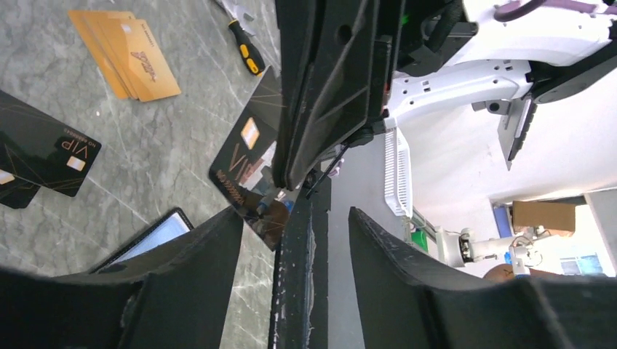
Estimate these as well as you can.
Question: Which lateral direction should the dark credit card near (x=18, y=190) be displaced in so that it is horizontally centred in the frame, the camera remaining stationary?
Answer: right

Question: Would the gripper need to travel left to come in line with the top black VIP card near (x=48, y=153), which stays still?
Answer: yes

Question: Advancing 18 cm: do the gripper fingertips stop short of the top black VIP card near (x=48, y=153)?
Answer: no

